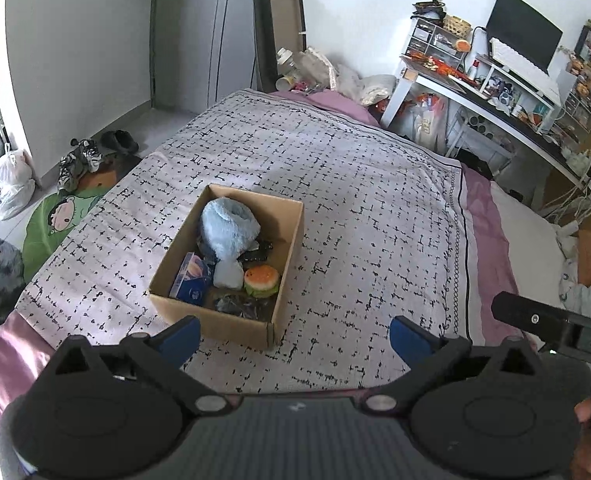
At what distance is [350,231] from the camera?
1.707 feet

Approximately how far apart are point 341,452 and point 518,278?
0.742 metres

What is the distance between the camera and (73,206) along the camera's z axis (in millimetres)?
988

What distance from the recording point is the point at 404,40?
0.879 metres

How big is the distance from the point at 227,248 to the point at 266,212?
9.4cm

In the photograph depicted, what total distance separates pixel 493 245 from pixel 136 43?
6.167 ft

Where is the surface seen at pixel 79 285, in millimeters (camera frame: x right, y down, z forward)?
(-336, 68, 356)

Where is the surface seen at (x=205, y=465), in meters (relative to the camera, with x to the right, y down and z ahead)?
(-0.016, 0.041, 0.039)

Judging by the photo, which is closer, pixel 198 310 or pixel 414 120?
pixel 198 310

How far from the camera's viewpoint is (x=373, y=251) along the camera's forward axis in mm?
501

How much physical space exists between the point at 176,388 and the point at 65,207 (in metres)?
1.351

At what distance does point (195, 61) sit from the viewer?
4.375 feet

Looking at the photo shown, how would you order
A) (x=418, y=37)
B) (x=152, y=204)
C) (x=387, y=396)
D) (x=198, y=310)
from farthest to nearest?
(x=418, y=37), (x=152, y=204), (x=198, y=310), (x=387, y=396)

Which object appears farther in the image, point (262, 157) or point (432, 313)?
point (262, 157)

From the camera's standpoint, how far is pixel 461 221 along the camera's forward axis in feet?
2.050

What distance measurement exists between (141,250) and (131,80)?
1.490 m

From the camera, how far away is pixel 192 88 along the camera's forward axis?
57.32 inches

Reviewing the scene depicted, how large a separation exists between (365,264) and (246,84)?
4.232ft

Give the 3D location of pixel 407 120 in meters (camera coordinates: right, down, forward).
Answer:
(0.504, -0.542, 1.164)

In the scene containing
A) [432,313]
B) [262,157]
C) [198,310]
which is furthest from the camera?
[262,157]

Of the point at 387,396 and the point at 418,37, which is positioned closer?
the point at 387,396

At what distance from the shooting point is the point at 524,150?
3.386 feet

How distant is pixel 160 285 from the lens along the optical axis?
326mm
